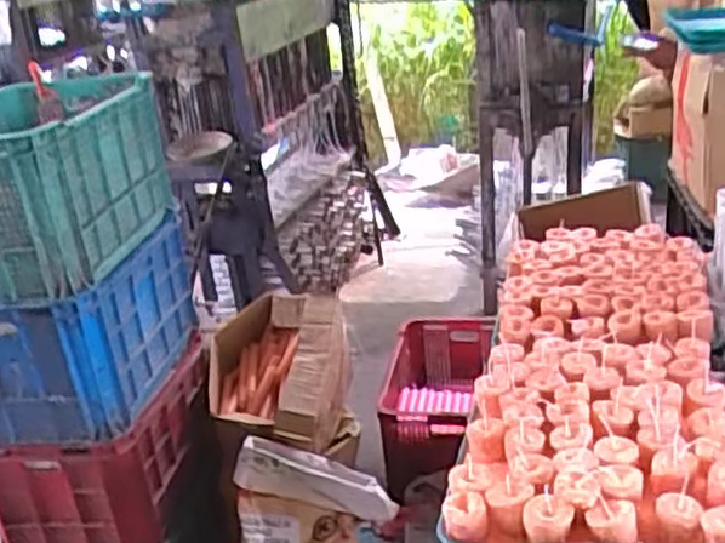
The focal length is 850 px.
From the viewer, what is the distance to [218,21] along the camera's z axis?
7.181 feet

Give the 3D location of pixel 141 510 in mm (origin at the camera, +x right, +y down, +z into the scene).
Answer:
(-389, 421, 1495)

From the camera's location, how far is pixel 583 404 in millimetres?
1067

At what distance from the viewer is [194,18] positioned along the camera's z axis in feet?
7.046

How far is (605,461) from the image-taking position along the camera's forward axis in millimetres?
970

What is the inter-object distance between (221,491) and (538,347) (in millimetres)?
727

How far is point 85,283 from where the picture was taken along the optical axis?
1328 mm

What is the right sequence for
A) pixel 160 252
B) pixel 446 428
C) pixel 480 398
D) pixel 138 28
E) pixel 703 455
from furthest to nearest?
pixel 138 28
pixel 446 428
pixel 160 252
pixel 480 398
pixel 703 455

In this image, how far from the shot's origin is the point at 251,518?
1500 millimetres

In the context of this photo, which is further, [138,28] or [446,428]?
[138,28]

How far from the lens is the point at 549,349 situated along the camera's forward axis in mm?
1202

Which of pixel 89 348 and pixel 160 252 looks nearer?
pixel 89 348

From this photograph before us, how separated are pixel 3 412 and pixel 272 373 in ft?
1.803

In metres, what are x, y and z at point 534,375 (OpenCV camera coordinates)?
(0.231, 0.140, 1.158)

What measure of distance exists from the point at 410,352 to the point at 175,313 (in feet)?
2.278

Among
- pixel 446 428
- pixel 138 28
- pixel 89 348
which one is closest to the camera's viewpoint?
pixel 89 348

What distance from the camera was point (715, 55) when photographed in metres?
1.720

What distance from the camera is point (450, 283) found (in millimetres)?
2893

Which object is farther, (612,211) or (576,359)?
(612,211)

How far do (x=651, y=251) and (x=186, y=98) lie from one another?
137.2 cm

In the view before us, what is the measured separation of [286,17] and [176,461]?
1683 mm

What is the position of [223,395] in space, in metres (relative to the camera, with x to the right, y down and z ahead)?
(-0.287, 0.257, 1.759)

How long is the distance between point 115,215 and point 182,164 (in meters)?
0.840
